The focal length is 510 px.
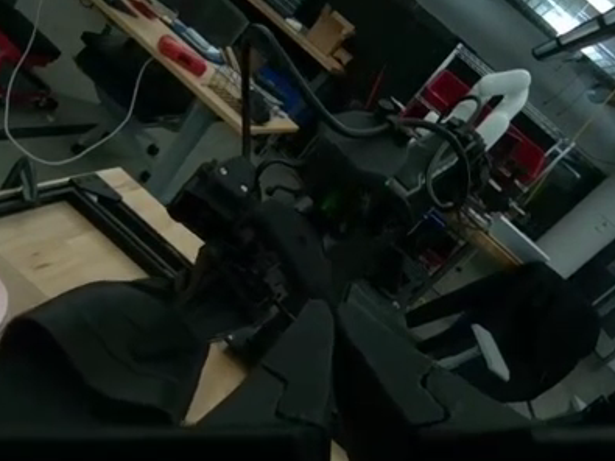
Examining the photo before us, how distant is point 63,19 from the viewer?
2.73m

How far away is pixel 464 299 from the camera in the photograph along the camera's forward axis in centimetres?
232.6

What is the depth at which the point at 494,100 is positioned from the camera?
2.31 meters

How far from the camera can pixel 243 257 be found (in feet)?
1.06

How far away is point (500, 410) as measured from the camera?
0.208 ft

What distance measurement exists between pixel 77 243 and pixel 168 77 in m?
1.88

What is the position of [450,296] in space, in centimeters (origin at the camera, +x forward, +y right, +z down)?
(238.5, 66.8, 31.2)

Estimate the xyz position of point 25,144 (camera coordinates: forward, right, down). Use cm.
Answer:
(230.3, -132.2, -40.5)

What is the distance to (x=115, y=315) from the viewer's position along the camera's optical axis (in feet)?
1.01

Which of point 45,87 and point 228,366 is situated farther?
point 45,87

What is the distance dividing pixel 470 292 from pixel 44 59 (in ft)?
7.72

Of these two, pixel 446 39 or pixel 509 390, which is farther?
pixel 446 39

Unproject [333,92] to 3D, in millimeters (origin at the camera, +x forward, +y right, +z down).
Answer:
(4456, 225, -1202)

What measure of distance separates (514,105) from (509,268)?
721 mm

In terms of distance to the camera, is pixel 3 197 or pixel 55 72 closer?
pixel 3 197

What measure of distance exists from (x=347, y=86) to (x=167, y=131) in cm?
192.4

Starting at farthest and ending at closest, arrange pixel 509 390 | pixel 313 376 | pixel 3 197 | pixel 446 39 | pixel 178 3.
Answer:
pixel 446 39, pixel 178 3, pixel 509 390, pixel 3 197, pixel 313 376

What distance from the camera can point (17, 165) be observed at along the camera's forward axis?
0.67 metres

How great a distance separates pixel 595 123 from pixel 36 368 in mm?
5305

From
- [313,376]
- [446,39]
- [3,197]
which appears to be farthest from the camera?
[446,39]

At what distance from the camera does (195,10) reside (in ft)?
8.55

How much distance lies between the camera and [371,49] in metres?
4.40

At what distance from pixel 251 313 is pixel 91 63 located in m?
2.55
